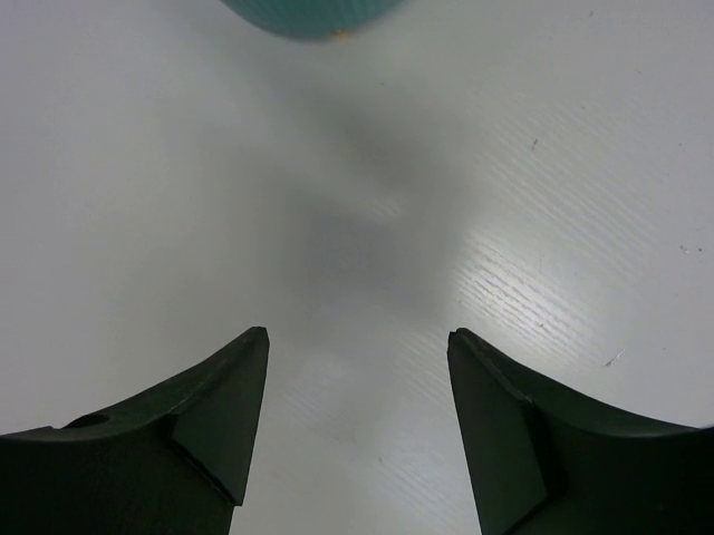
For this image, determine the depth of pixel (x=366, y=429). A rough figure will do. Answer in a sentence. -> The z-distance from the camera to pixel (x=366, y=429) is 0.28 m.
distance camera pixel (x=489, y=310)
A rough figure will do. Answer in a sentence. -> In camera coordinates, pixel (x=489, y=310) has a depth of 0.26 m.
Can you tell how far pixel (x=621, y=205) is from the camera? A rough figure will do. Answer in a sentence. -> From the lens, pixel (x=621, y=205) is about 0.24 m away.
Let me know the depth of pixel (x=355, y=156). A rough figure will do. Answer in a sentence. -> Pixel (x=355, y=156) lies at roughly 0.25 m from the camera.
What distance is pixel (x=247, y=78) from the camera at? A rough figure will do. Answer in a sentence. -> The scene depth at pixel (x=247, y=78) is 0.25 m.
